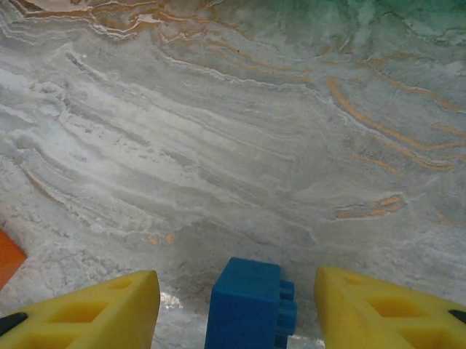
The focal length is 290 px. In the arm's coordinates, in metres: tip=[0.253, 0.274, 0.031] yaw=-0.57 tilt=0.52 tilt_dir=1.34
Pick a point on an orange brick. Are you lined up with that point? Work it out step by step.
Orange brick: pixel (9, 256)
Where the gripper would land: (237, 282)
Error right in the picture ≈ -0.101 m
Error up in the picture ≈ 0.004 m
Picture right, in the arm's axes = (cos(yaw), sin(yaw)) = (cos(-0.57), sin(-0.57)) = (0.842, -0.540)
Picture up, in the arm's axes = (-sin(yaw), cos(yaw)) = (0.540, 0.842)
Move = error right · picture right + error up · picture up = -0.101 · (0.842, -0.540) + 0.004 · (0.540, 0.842) = (-0.083, 0.058) m
Target = tip + move = (0.253, 0.274) + (-0.083, 0.058) = (0.170, 0.332) m
Length of the move = √((-0.083)² + 0.058²) = 0.101 m
Lined up (within 0.02 m)? 0.101 ≥ 0.02, so no
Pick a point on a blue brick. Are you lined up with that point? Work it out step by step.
Blue brick: pixel (244, 305)
Where the gripper would land: (237, 282)
Error right in the picture ≈ 0.005 m
Error up in the picture ≈ -0.002 m
Picture right, in the arm's axes = (cos(yaw), sin(yaw)) = (cos(-0.57), sin(-0.57)) = (0.842, -0.540)
Picture up, in the arm's axes = (-sin(yaw), cos(yaw)) = (0.540, 0.842)
Move = error right · picture right + error up · picture up = 0.005 · (0.842, -0.540) + (-0.002) · (0.540, 0.842) = (0.003, -0.004) m
Target = tip + move = (0.253, 0.274) + (0.003, -0.004) = (0.256, 0.270) m
Length of the move = √(0.003² + (-0.004)²) = 0.005 m
Lined up (within 0.02 m)? 0.005 < 0.02, so yes
